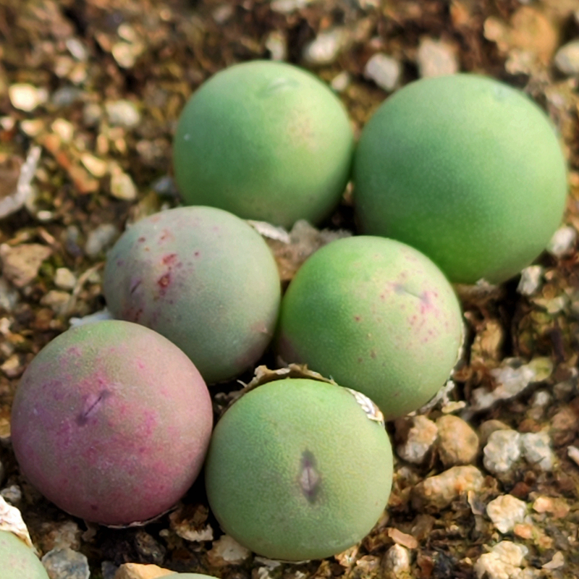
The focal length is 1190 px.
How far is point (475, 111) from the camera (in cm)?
10.0
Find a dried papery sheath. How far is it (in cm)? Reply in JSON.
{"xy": [368, 407], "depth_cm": 9.1}
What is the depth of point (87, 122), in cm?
11.9
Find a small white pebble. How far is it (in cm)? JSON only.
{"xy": [501, 451], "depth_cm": 9.9}
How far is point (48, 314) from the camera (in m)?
0.107
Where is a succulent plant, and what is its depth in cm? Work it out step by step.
Pixel: (462, 175)
Endpoints: (368, 121), (555, 229)
Apparent size = √((555 - 368)² + (229 - 121)²) = 216 px
Physical size ≈ 1.8 cm
Distance from the camera = focal length · physical size / apparent size = 1190 · 1.8 / 216 = 9.9 cm
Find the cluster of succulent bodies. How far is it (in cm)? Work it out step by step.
Pixel: (325, 318)
Endpoints: (73, 514), (516, 93)
Apparent size = √((516 - 73)² + (514 - 93)²) = 611 px
Physical size ≈ 4.8 cm
Distance from the camera = focal length · physical size / apparent size = 1190 · 4.8 / 611 = 9.3 cm
